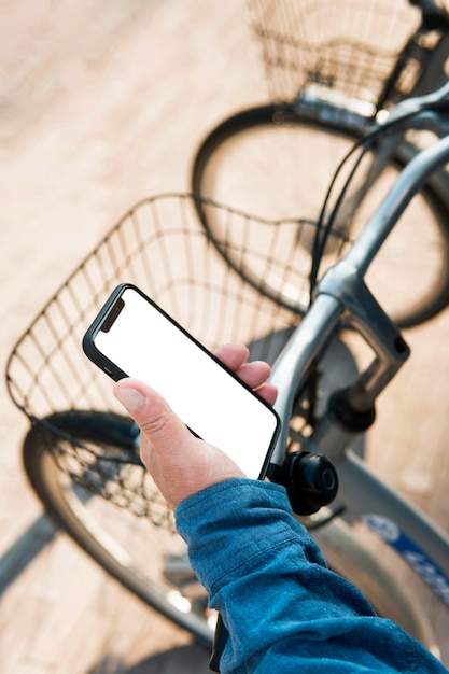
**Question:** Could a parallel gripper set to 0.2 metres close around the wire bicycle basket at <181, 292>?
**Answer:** nope

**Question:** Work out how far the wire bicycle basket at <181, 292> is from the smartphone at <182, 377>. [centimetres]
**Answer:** ~74.5 centimetres

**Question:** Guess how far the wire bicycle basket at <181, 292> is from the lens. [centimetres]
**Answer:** ~136.0 centimetres

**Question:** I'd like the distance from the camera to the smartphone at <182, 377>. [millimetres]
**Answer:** ~620 millimetres

